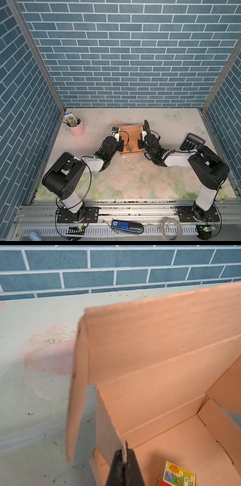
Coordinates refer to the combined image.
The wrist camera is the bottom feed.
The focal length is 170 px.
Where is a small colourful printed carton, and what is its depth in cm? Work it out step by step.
Location: (178, 479)
Edges: (159, 478), (195, 478)
Apparent span = 195 − 159 = 36 px
Real span ≈ 3.4 cm
Depth = focal length × real span / apparent span = 170 × 3.4 / 36 = 16.1 cm
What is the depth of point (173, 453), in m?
0.199
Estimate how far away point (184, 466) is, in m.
0.191
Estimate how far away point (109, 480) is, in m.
0.069
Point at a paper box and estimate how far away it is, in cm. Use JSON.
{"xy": [163, 377], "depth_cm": 11.9}
